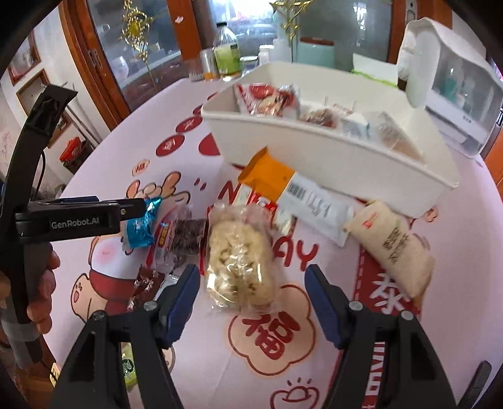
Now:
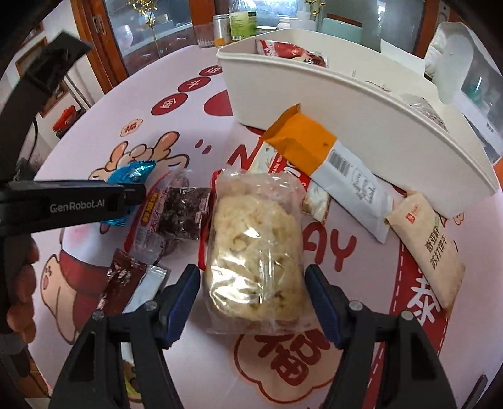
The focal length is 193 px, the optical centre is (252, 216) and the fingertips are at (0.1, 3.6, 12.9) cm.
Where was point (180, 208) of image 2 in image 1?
[186, 233]
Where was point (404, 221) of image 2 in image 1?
[361, 227]
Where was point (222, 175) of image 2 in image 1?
[214, 209]
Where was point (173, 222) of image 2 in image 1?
[182, 244]
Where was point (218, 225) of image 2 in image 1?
[211, 243]
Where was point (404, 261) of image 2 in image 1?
[365, 260]
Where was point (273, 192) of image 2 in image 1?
[247, 218]
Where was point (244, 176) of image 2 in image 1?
[229, 208]
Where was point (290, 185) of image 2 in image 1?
[259, 212]
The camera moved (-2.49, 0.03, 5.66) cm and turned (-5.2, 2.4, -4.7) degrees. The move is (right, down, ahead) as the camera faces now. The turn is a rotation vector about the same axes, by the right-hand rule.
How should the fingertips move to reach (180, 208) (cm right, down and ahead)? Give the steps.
Match in image 1: (186, 233)
Lens distortion: small
With the camera's turn undone = (186, 233) rotated by (5.2, -2.4, 4.7) degrees = (177, 210)
Parallax in x = 177 - 180 = -3 px, too small to triangulate
Depth by eye ≈ 12.9 cm
Right of the camera ≈ -5.0 cm
Down from the camera ≈ -0.6 cm
Offset = (right, down, depth) - fingertips = (-5.0, -0.6, 12.9) - (0.1, 3.6, 12.9) = (-5.1, -4.2, 0.0) cm
Is that point where the fingertips would close? no
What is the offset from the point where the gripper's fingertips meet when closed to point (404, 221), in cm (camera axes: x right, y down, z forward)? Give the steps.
Match in image 1: (361, 227)
Lens distortion: too large to triangulate
Depth by eye ≈ 12.7 cm
Right of the camera ≈ 13.1 cm
Down from the camera ≈ 0.4 cm
Offset = (right, down, depth) - fingertips = (13.1, 0.4, 12.7) - (0.1, 3.6, 12.9) = (13.0, -3.2, -0.2) cm
Is that point where the fingertips would close? no
